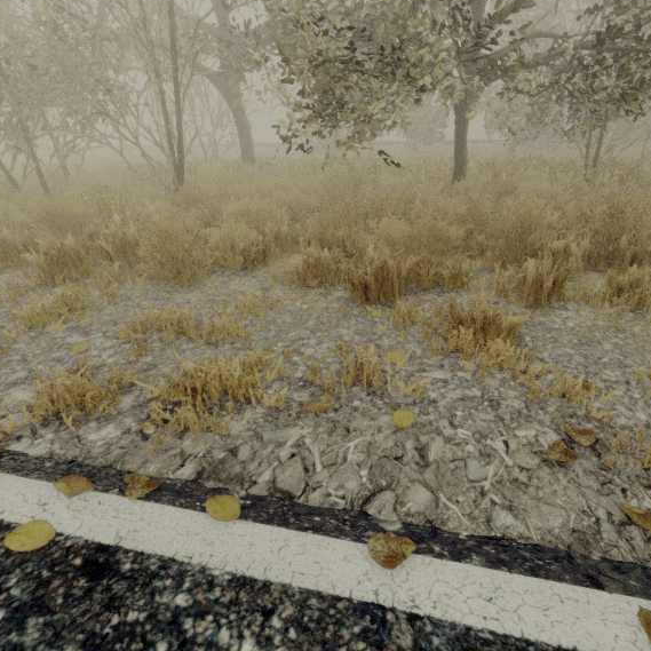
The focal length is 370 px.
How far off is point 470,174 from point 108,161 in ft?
40.9

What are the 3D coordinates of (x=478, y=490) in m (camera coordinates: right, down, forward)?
(0.59, 0.63, 1.37)

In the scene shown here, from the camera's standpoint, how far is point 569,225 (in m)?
4.07

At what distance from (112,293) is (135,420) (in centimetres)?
171

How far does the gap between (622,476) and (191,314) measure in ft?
8.94

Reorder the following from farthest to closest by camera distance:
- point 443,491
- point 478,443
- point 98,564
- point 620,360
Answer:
1. point 620,360
2. point 478,443
3. point 443,491
4. point 98,564

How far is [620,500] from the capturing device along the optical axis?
1.30 metres

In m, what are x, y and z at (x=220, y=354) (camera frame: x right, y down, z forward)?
(-0.68, 0.19, 2.40)

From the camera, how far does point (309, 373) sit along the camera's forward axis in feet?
6.85

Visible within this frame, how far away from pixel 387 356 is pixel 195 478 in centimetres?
127

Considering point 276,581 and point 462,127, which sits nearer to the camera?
point 276,581

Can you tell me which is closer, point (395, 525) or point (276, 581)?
point (276, 581)

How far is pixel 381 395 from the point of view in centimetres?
196

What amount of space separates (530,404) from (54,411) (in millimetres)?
2413

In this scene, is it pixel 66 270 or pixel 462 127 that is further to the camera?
pixel 462 127

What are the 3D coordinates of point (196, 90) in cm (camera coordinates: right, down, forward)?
(-439, -801, 1282)

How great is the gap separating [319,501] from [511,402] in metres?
1.15

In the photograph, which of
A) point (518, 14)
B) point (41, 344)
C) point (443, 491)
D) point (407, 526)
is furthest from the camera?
point (518, 14)

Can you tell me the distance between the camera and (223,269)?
3.96m

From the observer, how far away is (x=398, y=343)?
7.99 ft

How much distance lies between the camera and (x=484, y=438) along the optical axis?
1649mm

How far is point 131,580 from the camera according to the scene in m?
1.02

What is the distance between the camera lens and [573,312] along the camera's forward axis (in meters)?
2.76
